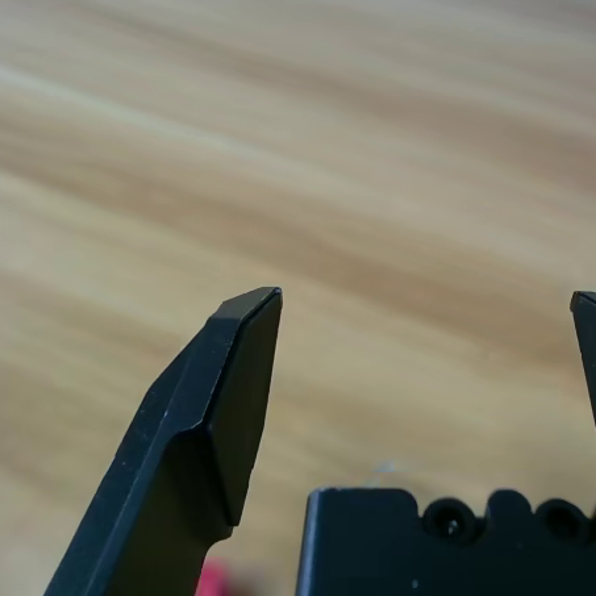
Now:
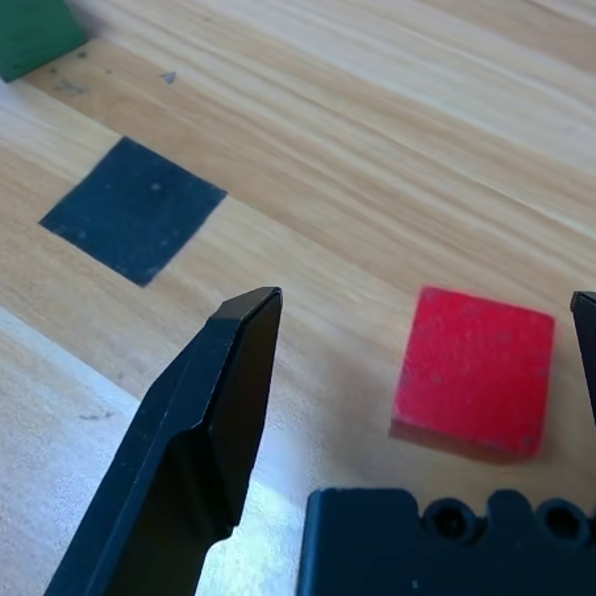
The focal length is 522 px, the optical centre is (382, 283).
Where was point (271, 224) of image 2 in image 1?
[20, 475]
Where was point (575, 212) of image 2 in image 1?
[325, 425]
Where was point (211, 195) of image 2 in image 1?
out of view
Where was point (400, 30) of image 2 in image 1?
[182, 268]
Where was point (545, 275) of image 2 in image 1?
[292, 494]
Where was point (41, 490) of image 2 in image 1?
out of view
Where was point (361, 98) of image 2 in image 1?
[136, 334]
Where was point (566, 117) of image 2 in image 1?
[323, 335]
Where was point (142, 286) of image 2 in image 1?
out of view
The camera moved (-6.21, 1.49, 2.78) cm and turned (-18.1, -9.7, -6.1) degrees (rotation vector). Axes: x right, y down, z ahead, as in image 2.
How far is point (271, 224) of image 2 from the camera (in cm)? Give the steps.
In image 1: (20, 475)
Lens distortion: small
With the camera's turn undone = (20, 475) rotated by (18.1, 9.7, 6.1) degrees = (144, 264)
Disparity in x = 144 - 271 = -127 px
Pixels from centre = 144 - 382 = -238 px
Depth = (focal length * move right - pixels from centre * move ahead) / disparity = (522 * (-6.21) - (-238) * 2.78) / (-127) = (-3241.62 - (-661.64)) / (-127) = -2579.98 / (-127) = 20.3 cm
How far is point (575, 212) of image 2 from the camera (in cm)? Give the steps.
In image 1: (325, 425)
Lens distortion: small
With the camera's turn undone = (325, 425) rotated by (18.1, 9.7, 6.1) degrees = (409, 254)
Disparity in x = 409 - 575 = -166 px
Pixels from centre = 409 - 382 = 27 px
Depth = (focal length * move right - pixels from centre * move ahead) / disparity = (522 * (-6.21) - 27 * 2.78) / (-166) = (-3241.62 - 75.06) / (-166) = -3316.68 / (-166) = 20.0 cm
